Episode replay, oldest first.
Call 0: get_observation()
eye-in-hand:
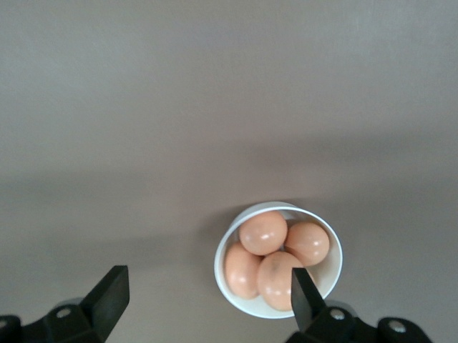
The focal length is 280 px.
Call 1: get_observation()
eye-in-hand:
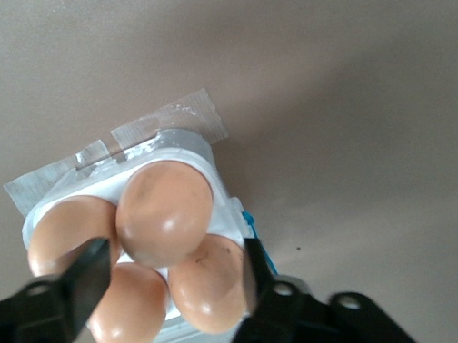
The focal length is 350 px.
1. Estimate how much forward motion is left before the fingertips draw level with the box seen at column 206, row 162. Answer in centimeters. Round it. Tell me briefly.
Still 1 cm.
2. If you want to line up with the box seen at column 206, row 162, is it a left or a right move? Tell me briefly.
For the box seen at column 206, row 162, it's right.
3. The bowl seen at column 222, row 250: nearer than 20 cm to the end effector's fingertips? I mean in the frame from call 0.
yes
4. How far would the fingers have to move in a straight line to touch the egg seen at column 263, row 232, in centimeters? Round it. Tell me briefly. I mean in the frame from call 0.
approx 9 cm
